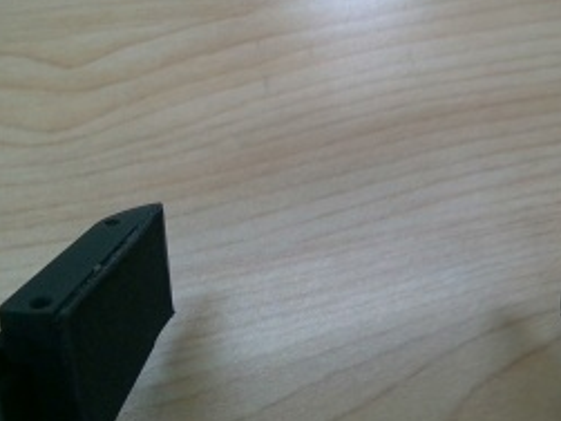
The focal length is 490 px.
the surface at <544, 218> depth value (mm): 118
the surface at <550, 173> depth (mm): 124
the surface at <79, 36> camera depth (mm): 158
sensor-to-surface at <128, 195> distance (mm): 129
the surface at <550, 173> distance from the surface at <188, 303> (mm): 99
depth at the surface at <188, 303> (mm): 114
